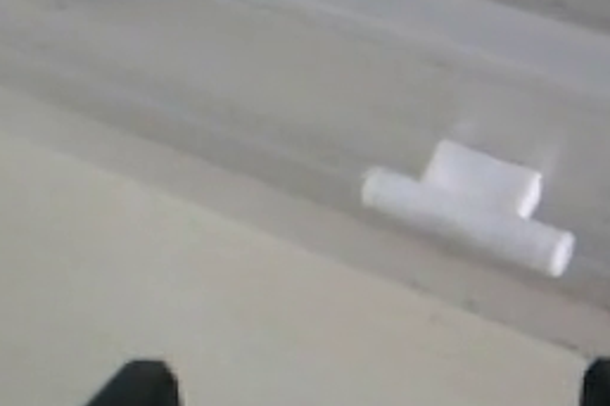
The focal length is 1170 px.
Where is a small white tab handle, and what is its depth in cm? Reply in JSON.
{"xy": [473, 200], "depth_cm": 15.8}
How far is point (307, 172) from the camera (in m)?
0.206
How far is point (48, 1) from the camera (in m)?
0.220
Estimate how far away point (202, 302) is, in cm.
19.8
